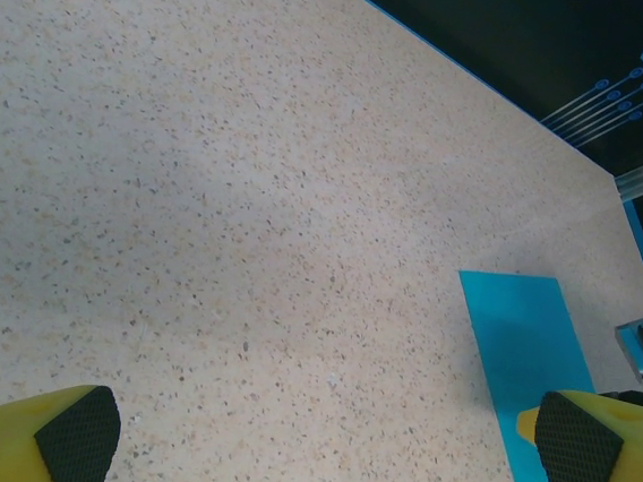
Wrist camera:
1. Say the depth of the point at <62, 439>. Roughly is fine.
75 mm
2. the point at <329, 161> further from lens than the point at <297, 444>
Yes
3. Measure how far the point at <333, 422> and the point at <297, 444> are from each other. Roughly is fine.
29 mm
4. how far apart the point at <554, 278> and the point at <160, 129>
Roughly is fine.
461 mm
